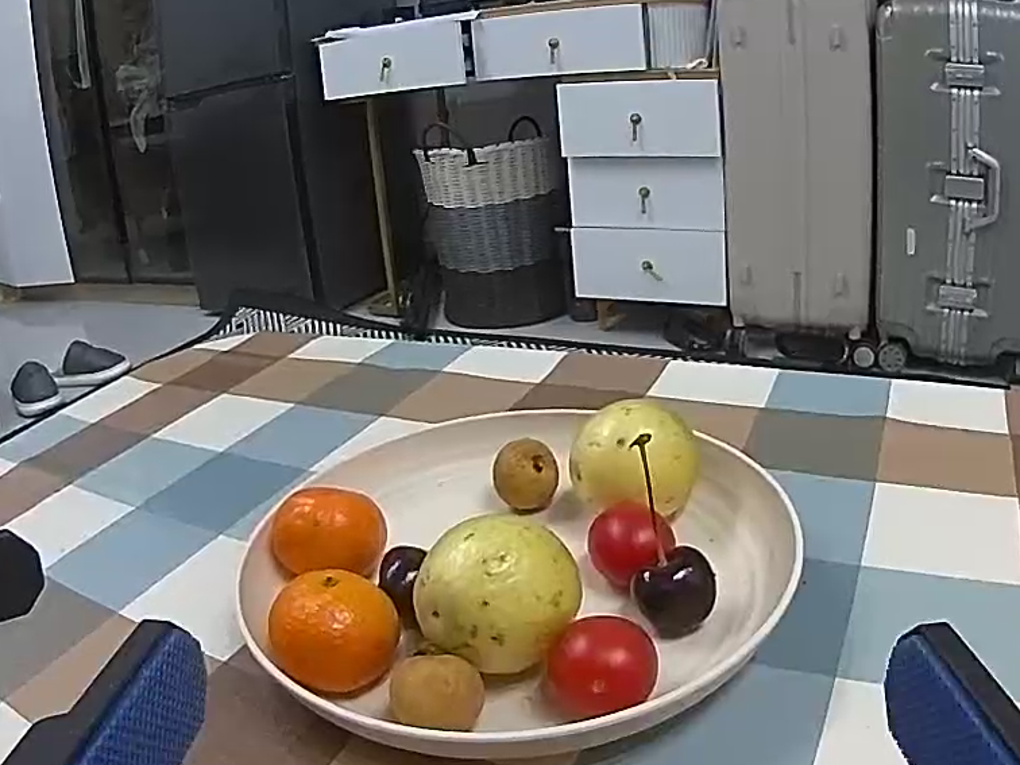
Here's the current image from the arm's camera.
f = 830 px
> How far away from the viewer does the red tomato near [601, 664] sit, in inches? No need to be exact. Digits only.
10
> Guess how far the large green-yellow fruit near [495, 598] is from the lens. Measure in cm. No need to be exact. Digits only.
27
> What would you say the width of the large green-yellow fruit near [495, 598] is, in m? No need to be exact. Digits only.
0.05
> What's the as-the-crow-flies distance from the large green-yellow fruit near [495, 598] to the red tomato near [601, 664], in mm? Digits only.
41
